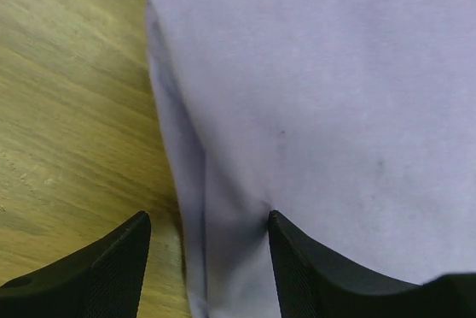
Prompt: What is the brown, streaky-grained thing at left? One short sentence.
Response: It is a wooden surface, probably a tabletop.

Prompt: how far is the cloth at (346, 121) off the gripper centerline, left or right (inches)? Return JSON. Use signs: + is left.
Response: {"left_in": -2.4}

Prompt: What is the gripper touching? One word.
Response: Cloth

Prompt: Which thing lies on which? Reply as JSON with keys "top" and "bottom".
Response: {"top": "greyish-purple cloth", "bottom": "wooden surface"}

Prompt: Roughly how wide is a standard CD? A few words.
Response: About 12 centimetres

